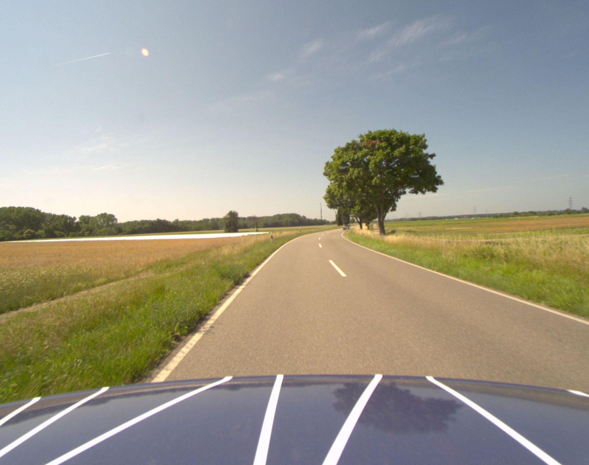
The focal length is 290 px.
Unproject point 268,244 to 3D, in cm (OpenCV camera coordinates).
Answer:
(-199, 95, 2230)

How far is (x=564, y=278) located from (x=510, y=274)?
1.02m

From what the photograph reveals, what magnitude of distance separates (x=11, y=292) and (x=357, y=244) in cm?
2073

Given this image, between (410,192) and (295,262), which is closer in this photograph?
(295,262)

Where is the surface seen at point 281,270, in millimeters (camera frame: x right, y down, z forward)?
(-488, 1411, 10772)

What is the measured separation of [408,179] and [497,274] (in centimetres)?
2074

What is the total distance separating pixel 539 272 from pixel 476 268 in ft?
4.83

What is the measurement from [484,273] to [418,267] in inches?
111

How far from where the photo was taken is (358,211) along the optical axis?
2054 inches

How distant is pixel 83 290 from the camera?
11322 millimetres

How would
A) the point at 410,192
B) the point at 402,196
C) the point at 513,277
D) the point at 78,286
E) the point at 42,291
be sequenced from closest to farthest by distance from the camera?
the point at 513,277, the point at 42,291, the point at 78,286, the point at 402,196, the point at 410,192

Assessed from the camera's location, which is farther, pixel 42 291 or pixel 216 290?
pixel 42 291

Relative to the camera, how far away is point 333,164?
27.8 metres

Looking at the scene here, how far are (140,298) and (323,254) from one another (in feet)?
36.0

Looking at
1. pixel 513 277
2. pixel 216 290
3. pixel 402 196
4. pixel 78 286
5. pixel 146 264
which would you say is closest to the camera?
pixel 216 290

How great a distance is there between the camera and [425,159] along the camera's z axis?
93.1 feet

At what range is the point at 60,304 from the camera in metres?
9.30

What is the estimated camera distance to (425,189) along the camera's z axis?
28723 millimetres

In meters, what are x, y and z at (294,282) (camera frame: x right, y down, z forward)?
(-0.01, 1.45, 8.55)

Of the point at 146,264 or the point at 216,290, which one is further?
the point at 146,264

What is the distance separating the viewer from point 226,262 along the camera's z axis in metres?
13.5

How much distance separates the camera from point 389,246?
18.4 m

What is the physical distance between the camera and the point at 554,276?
289 inches
